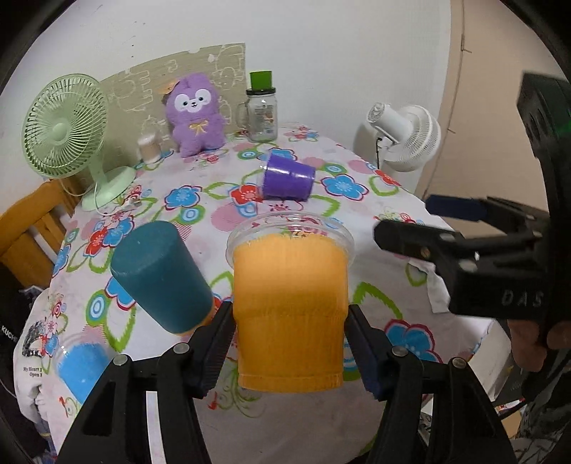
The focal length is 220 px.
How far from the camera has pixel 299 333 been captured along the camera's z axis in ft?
0.291

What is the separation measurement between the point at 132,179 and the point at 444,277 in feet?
1.910

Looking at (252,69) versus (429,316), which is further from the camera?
(252,69)

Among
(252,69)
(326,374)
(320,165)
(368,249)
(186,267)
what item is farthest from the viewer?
(252,69)

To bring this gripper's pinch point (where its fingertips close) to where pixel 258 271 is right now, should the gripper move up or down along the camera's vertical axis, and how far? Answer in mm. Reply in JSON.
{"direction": "up", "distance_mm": 24}

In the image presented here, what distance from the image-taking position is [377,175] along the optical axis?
1.294ft

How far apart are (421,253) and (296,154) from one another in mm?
417

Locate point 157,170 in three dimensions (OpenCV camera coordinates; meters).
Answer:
(-0.312, -0.188, 0.435)

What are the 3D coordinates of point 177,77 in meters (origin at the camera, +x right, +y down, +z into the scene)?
(-0.281, -0.440, 0.380)

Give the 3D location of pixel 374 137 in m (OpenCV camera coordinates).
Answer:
(0.380, -0.490, 0.820)

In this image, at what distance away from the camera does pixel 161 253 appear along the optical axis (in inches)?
5.17

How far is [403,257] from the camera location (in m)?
0.258

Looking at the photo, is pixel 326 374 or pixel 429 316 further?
pixel 429 316

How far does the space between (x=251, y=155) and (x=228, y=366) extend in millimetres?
420

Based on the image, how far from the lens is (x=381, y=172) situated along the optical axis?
0.406m

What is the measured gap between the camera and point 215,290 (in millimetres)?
230

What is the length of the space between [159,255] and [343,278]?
11.7cm

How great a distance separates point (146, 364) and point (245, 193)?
31.3 cm

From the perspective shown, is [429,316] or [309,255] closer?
[309,255]

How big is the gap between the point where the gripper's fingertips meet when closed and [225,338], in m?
0.048

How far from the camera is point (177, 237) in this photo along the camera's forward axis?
146 millimetres

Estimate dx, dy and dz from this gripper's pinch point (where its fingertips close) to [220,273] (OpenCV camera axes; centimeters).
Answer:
(-7.8, -0.7, 11.5)

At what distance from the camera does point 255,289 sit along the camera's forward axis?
0.313 feet

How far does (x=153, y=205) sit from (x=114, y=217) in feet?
0.316

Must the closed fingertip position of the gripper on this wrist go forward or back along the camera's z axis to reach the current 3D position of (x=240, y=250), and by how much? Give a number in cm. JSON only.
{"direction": "back", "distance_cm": 2.2}

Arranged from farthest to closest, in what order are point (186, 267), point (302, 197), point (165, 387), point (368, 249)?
point (302, 197) > point (368, 249) > point (186, 267) > point (165, 387)

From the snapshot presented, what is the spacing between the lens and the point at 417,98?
71.8 cm
